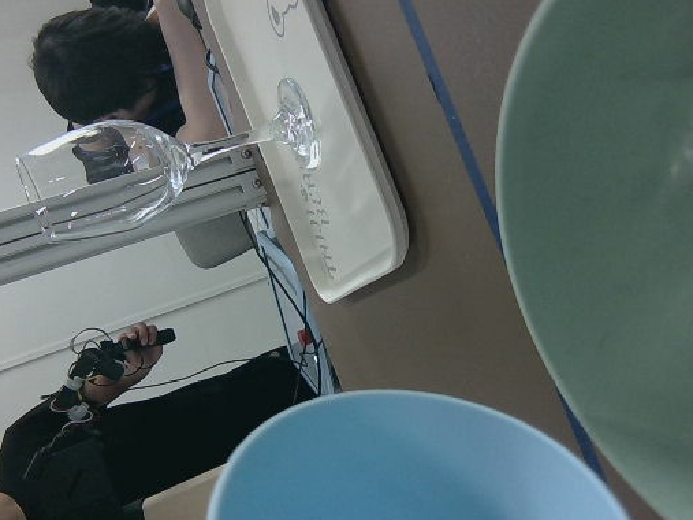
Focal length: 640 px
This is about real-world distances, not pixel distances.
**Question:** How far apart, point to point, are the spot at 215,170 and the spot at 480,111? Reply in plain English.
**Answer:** Roughly 420 millimeters in a straight line.

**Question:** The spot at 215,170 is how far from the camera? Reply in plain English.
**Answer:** Close to 645 millimeters.

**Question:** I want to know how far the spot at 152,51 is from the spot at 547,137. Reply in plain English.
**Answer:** About 1181 millimeters.

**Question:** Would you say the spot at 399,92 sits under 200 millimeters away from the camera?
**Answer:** no

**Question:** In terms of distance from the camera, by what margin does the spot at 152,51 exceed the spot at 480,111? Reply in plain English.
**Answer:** It's 943 millimeters deeper.

